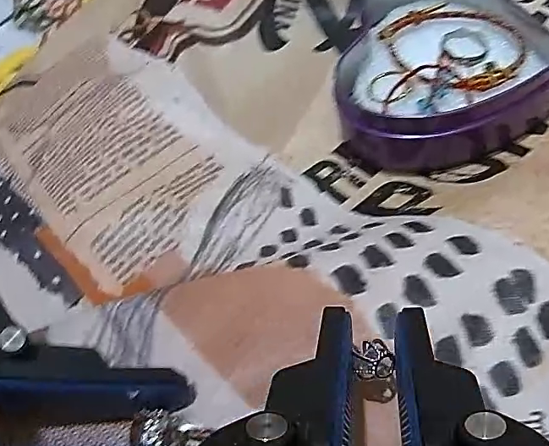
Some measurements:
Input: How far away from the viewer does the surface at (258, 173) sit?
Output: ~223 mm
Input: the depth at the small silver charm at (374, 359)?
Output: ~129 mm
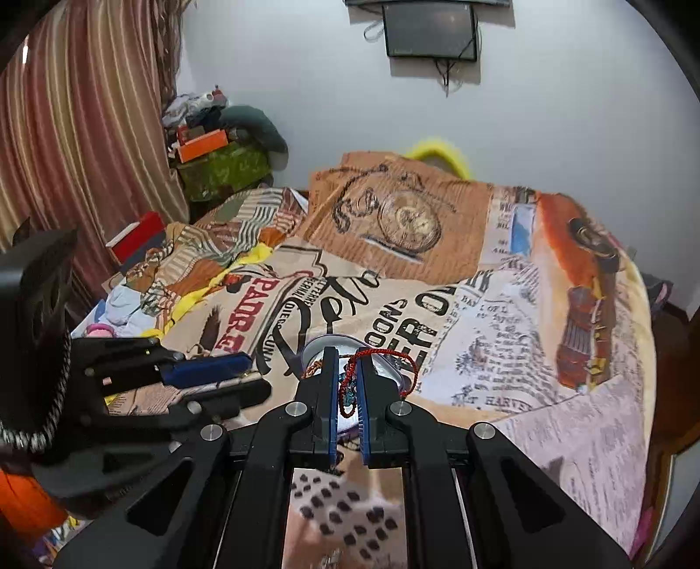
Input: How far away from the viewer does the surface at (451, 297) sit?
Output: ~310 mm
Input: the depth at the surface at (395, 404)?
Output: ~79 mm
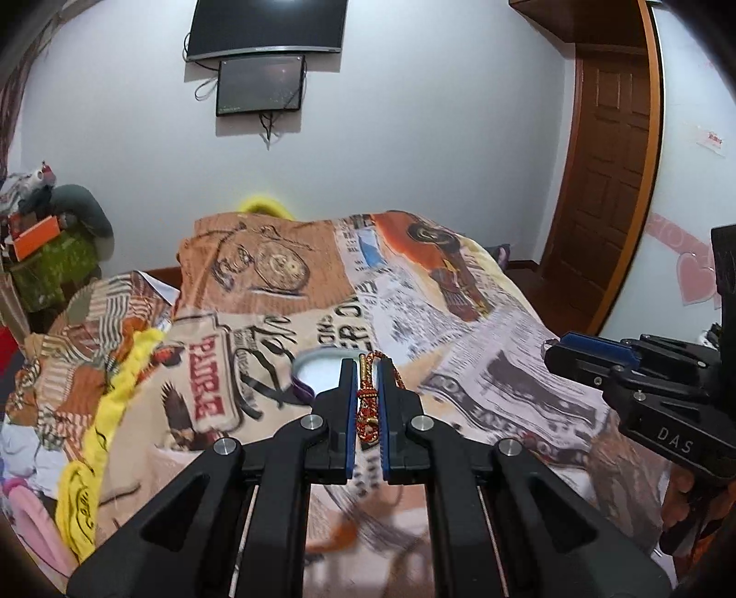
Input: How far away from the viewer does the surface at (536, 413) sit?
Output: ~250 mm
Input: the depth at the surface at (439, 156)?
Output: ~1430 mm
